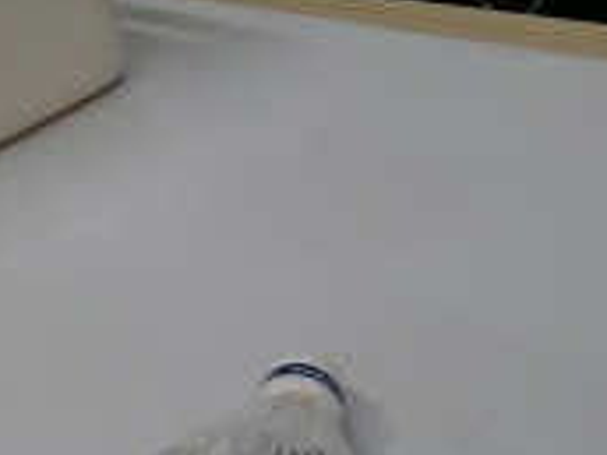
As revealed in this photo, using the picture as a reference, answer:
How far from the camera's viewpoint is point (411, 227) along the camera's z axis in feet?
1.004

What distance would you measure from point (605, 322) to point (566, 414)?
0.137 ft

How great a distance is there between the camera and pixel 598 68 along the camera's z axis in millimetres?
396

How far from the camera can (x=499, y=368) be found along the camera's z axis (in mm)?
238

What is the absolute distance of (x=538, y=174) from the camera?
1.067 ft

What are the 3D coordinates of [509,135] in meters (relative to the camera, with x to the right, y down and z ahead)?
(0.092, -0.041, 0.355)

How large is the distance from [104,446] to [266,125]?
0.206 m

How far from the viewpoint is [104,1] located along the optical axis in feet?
1.415

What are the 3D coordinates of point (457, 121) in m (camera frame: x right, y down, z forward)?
(0.072, -0.050, 0.372)

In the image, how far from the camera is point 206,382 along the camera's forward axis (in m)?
0.249

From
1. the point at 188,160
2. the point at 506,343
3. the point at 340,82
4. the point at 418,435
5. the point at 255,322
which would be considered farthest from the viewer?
the point at 340,82

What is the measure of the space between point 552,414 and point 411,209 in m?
0.116

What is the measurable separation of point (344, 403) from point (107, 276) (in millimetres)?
122

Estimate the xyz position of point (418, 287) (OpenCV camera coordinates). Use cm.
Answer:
(4.0, 2.2, 27.5)

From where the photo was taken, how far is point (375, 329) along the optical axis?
0.851ft

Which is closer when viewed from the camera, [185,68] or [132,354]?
[132,354]

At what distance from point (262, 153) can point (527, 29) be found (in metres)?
0.181

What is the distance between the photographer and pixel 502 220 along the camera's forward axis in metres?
0.302

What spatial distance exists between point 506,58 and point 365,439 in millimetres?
265

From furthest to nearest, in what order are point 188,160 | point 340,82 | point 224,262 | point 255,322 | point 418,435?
point 340,82
point 188,160
point 224,262
point 255,322
point 418,435

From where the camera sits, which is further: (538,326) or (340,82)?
(340,82)

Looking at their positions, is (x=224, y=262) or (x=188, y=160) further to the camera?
(x=188, y=160)

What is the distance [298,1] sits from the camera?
540 millimetres
